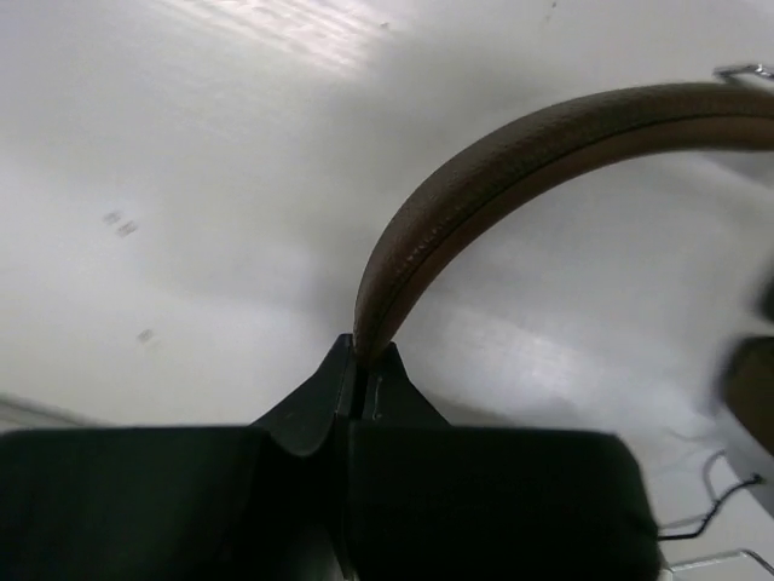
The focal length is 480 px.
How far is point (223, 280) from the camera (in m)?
0.162
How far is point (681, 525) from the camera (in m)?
0.208
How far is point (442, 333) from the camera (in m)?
0.170
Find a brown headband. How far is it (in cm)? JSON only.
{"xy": [578, 136], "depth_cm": 9.6}
